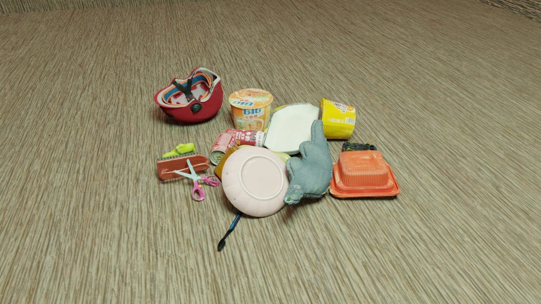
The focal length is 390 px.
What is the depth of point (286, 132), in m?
1.308
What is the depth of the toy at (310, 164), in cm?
103.9
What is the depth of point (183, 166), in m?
1.083
